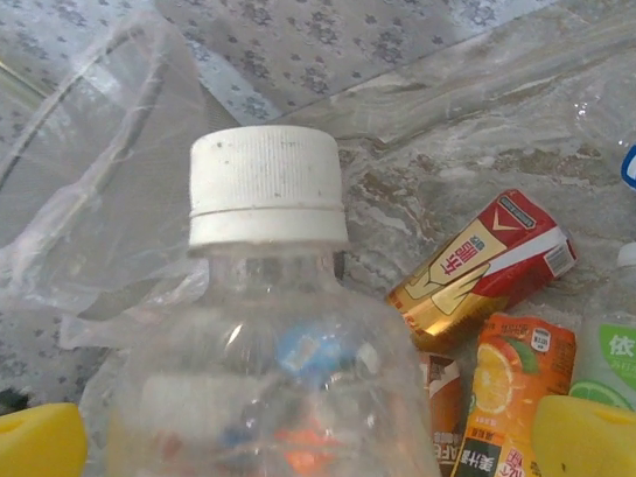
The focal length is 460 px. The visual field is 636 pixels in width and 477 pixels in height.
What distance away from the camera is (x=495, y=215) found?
34.8 cm

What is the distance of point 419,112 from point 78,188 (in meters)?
0.405

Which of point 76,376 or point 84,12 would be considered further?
point 76,376

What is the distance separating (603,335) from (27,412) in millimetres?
301

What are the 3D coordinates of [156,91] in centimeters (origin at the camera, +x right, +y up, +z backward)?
(-10.6, 9.7, -29.9)

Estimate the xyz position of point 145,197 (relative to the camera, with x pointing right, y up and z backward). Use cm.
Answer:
(-11.1, 2.6, -29.0)

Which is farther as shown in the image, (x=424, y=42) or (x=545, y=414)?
(x=424, y=42)

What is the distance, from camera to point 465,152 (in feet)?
1.570

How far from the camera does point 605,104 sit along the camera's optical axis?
38.1 cm

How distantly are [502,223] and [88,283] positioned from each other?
0.289m

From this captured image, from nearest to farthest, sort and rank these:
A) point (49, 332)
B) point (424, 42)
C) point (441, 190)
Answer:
point (441, 190)
point (424, 42)
point (49, 332)

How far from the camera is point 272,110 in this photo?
716 millimetres

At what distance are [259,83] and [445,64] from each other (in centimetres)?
26.6

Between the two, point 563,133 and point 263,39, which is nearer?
point 563,133

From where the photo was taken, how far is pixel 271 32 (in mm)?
593

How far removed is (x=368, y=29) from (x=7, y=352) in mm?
691

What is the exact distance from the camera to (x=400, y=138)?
21.47 inches

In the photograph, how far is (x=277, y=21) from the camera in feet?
1.895

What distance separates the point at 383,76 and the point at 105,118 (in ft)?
1.171

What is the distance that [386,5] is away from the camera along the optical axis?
538mm

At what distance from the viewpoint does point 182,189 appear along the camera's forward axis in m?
0.317

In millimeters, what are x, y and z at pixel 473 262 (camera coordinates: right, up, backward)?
(115, -18, -341)

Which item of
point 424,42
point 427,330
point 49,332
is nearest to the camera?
point 427,330
